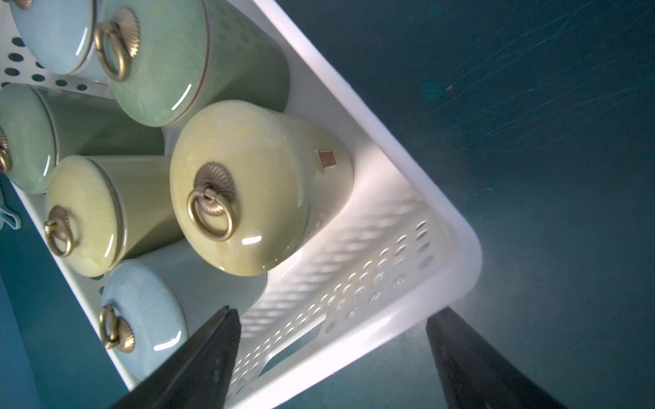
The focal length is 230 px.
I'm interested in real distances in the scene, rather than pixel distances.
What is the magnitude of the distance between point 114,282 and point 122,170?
6.7 cm

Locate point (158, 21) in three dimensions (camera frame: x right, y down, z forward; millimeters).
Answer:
(-87, -83, 117)

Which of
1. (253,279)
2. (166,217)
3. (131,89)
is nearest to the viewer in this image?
(131,89)

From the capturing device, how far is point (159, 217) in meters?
0.158

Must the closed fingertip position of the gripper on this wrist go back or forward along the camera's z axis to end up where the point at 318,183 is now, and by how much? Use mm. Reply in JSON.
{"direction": "forward", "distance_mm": 30}

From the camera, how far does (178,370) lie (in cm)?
6.2

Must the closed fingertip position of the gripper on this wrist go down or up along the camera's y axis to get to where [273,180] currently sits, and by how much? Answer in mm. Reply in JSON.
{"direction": "up", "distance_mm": 57}

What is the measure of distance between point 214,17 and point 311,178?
91 millimetres

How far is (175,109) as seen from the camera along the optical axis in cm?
12.3

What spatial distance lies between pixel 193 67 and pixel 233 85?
0.071 ft

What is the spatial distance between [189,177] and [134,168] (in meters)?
0.074

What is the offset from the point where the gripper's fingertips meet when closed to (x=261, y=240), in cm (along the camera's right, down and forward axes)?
(-3.1, -3.1, 1.1)

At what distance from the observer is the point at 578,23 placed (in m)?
0.124

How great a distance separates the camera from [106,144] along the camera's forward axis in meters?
0.179

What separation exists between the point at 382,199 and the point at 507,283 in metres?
0.096

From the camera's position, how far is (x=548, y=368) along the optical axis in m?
0.150

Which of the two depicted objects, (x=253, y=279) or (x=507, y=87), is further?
(x=253, y=279)

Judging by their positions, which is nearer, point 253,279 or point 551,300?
point 551,300

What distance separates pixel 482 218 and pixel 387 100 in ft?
0.323

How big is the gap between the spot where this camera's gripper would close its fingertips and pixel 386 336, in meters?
0.023

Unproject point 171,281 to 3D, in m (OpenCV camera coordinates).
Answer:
(-0.098, 0.050, 0.144)

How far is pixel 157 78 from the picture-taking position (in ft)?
0.401

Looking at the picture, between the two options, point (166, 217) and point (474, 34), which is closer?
point (474, 34)

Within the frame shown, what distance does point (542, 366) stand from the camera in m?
0.151

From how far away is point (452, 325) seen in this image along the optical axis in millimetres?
79

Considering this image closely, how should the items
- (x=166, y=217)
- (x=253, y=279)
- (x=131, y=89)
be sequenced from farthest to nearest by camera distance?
(x=253, y=279) → (x=166, y=217) → (x=131, y=89)

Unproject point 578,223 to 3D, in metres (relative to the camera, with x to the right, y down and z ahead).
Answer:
(0.149, 0.016, 0.135)
